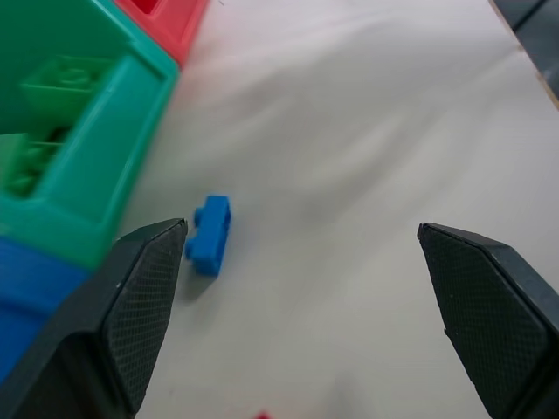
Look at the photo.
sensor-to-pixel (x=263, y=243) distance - 15 cm
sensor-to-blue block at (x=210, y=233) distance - 15 cm
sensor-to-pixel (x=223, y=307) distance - 14 cm
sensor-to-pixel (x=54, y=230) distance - 12 cm
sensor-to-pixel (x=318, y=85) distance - 21 cm
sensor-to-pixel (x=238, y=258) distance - 15 cm
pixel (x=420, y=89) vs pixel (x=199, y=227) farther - pixel (x=420, y=89)
